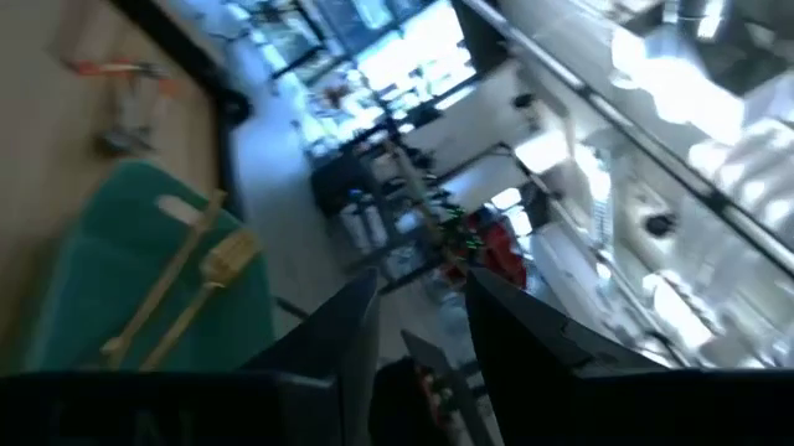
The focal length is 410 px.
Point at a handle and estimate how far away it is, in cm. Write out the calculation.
Location: (117, 346)
Endpoints: (108, 360), (218, 191)
Size in pixels = √((218 − 108)² + (360 − 191)²) = 202 px
Physical size ≈ 14.1 cm
Depth = focal length × physical size ÷ size in pixels = 410 × 14.1 ÷ 202 = 28.6 cm
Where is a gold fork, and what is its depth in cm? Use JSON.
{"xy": [230, 255], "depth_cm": 33.8}
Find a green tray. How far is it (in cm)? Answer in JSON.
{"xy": [125, 239], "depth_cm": 31.0}
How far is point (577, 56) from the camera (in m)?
3.37
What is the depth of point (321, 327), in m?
0.07
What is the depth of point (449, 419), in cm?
242.1
